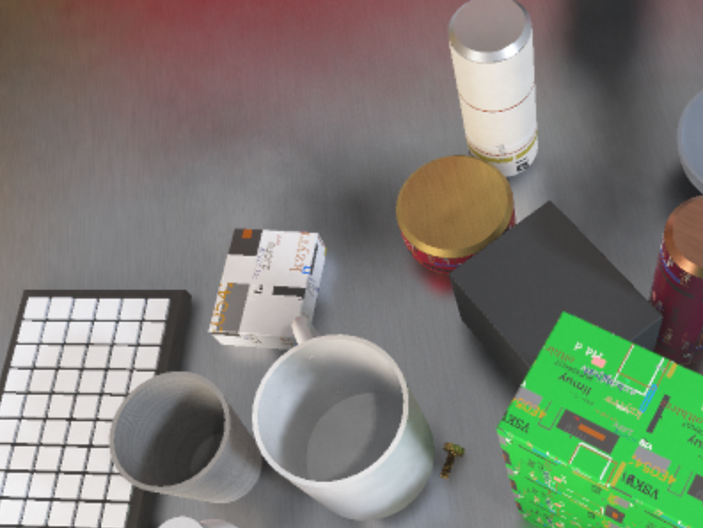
[request] Which is nearer to the camera, would you say: the box at x=682, y=477 or the mug at x=343, y=425?
[reply] the box
[request] Tell me the distance from the camera to the spot at pixel x=197, y=24. I need it in cm. Round it. Spell it out.
[reply] seventy-eight centimetres
[request] The spot at pixel x=118, y=381 or the spot at pixel x=382, y=354, which one's closer?
[reply] the spot at pixel x=382, y=354
[request] Not the pixel distance, the real one: how far is the mug at x=343, y=425 from the spot at pixel x=497, y=6? I need it in cm. Round it. Spell it out.
[reply] twenty-nine centimetres
[request] How far off is the spot at pixel x=673, y=200 from whoever took this picture? I need it in cm. Round it. Spell it out.
[reply] sixty centimetres
